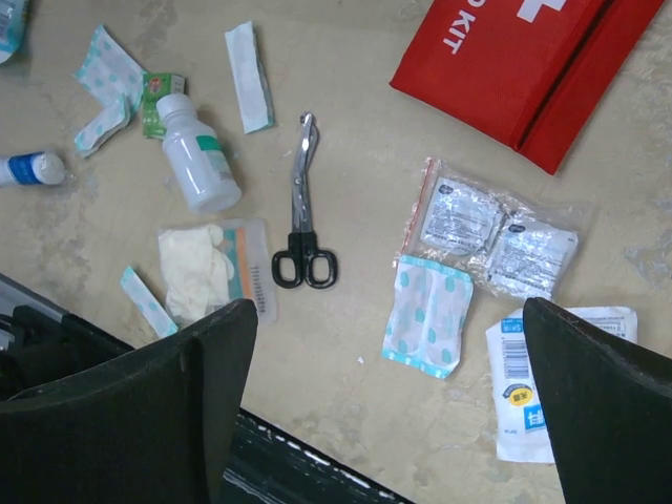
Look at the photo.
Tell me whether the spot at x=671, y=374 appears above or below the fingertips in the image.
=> below
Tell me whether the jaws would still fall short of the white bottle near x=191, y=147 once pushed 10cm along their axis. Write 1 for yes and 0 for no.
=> 1
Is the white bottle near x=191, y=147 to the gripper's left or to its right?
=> left
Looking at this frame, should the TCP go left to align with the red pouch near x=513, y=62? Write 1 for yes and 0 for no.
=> 0
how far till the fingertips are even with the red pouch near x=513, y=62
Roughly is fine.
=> around 20cm
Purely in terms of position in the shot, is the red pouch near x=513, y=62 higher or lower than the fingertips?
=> higher
